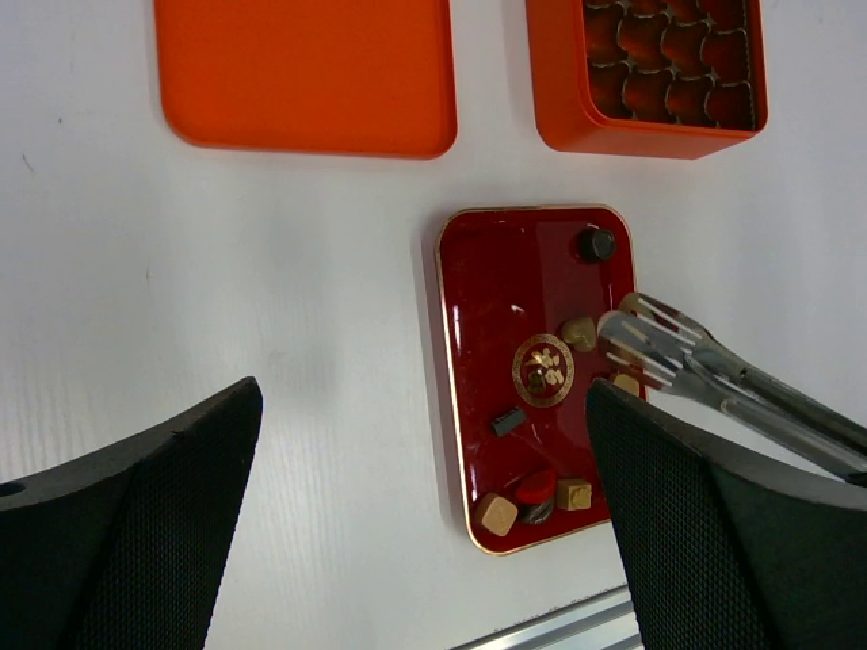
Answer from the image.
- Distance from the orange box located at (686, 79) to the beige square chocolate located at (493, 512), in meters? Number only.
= 0.357
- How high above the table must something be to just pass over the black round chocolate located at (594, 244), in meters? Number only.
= 0.015
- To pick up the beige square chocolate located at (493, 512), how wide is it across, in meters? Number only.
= 0.028
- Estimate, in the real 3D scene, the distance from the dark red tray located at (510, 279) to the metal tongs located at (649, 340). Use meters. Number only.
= 0.107
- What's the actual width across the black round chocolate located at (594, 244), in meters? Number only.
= 0.030
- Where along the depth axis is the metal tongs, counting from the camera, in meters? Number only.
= 0.333
